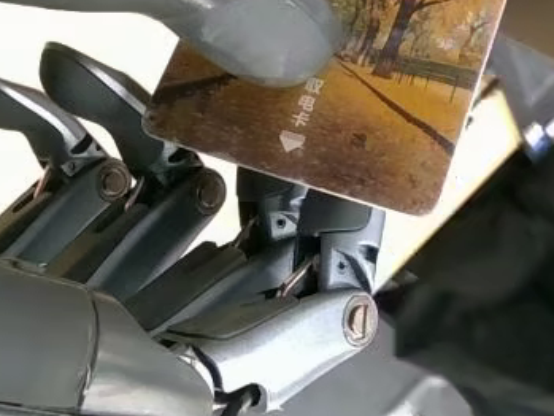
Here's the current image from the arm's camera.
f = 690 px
The spot at x=408, y=281 has a depth from the camera of 83.1 cm.
The camera is separated from the spot at x=524, y=265 by 80.5 cm.
The spot at x=507, y=118 lies at a distance from the spot at x=446, y=273 of about 24.7 cm.
Depth-wise, of the spot at x=524, y=267 and the spot at x=542, y=78, the nearer is the spot at x=542, y=78.
The camera depth at the spot at x=446, y=273 is 80.5 cm.
The range from the camera to the spot at x=497, y=270 is 80.0 cm.
The distance between the lens and the spot at x=507, y=118 is 61.7 cm.
